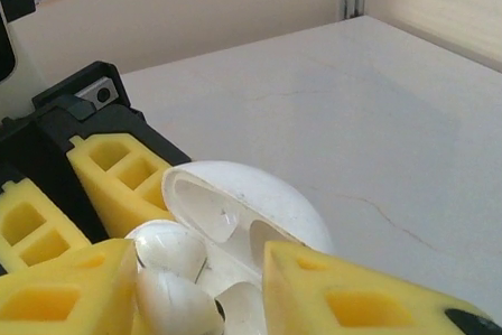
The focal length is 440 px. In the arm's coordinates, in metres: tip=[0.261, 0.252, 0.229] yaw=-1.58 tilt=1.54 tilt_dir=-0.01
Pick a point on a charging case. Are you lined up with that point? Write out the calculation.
Charging case: pixel (234, 206)
Spot straight below the gripper: (202, 276)
Error right in the image ≈ 0.009 m
Error up in the image ≈ 0.007 m
Image right, in the arm's axes = (cos(yaw), sin(yaw)) = (cos(-1.58), sin(-1.58)) = (-0.009, -1.000)
Image up, in the arm's axes = (-sin(yaw), cos(yaw)) = (1.000, -0.009)
Move = error right * image right + error up * image up = 0.009 * (-0.009, -1.000) + 0.007 * (1.000, -0.009) = (0.007, -0.009) m
New position = tip + move = (0.261, 0.252) + (0.007, -0.009) = (0.268, 0.243) m
Distance to move = sqrt(0.007^2 + (-0.009)^2) = 0.011 m
Lined up (within 0.02 m)? 0.011 < 0.02, so yes
